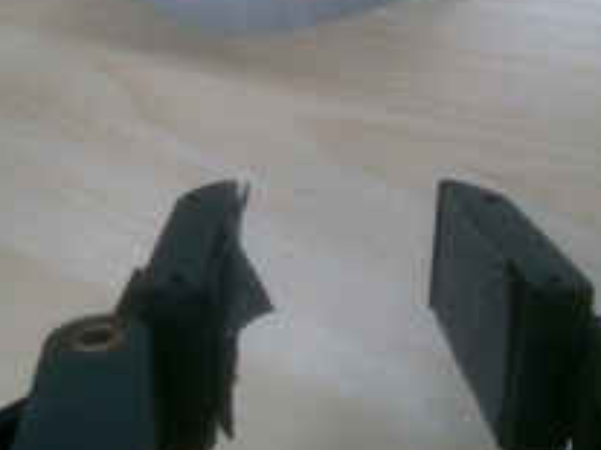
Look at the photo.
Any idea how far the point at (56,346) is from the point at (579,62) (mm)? Around 149mm, point to point.
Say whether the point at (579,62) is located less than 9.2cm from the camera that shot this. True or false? false
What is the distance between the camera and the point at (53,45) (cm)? Depth: 22.2cm.
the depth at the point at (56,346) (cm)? I'd estimate 6.7cm.
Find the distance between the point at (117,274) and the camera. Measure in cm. Roughly 16.6cm from the viewpoint.
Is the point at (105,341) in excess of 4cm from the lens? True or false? true
